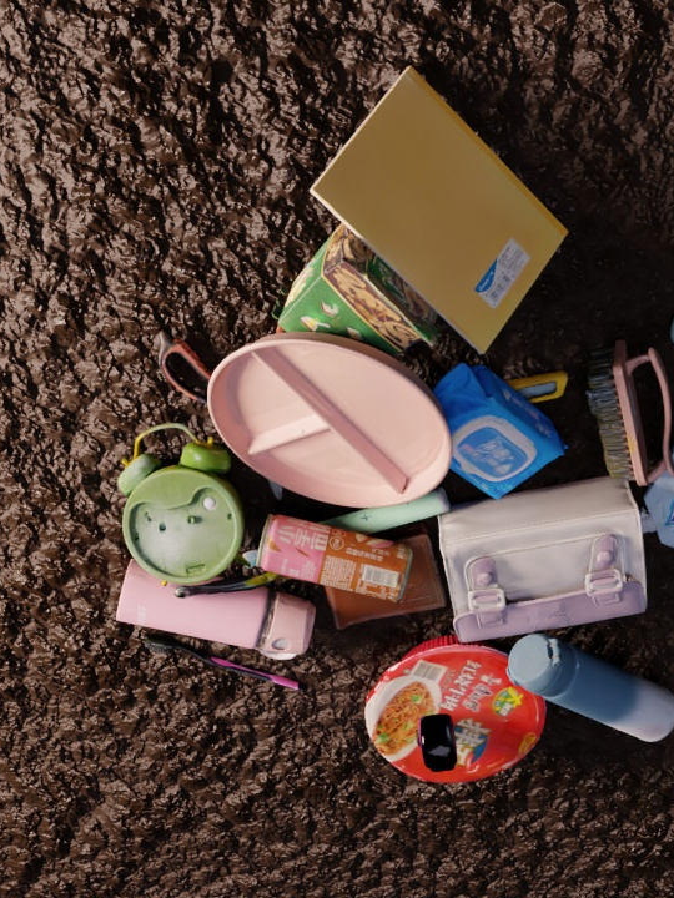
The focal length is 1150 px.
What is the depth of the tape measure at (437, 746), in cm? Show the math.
Edge pixels: (434, 714), (440, 772)
Actual size across the line of sight ≈ 6.1 cm
Size in the image = √((440 − 434)² + (772 − 714)²) = 58 px
Distance from the camera = focal length × actual size ÷ size in the image = 1150 × 6.1 ÷ 58 = 120.9 cm
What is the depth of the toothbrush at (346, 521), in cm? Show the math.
Edge pixels: (241, 555), (447, 499)
Actual size across the line of sight ≈ 21.6 cm
Size in the image = √((447 − 241)² + (555 − 499)²) = 213 px
Distance from the camera = focal length × actual size ÷ size in the image = 1150 × 21.6 ÷ 213 = 116.6 cm
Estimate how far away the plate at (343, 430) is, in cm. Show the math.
Edge pixels: (208, 381), (449, 462)
Actual size across the line of sight ≈ 23.2 cm
Size in the image = √((449 − 208)² + (462 − 381)²) = 254 px
Distance from the camera = focal length × actual size ÷ size in the image = 1150 × 23.2 ÷ 254 = 105.0 cm
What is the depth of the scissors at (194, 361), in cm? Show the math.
Edge pixels: (157, 351), (284, 489)
Actual size across the line of sight ≈ 18.0 cm
Size in the image = √((284 − 157)² + (489 − 351)²) = 188 px
Distance from the camera = focal length × actual size ÷ size in the image = 1150 × 18.0 ÷ 188 = 110.1 cm
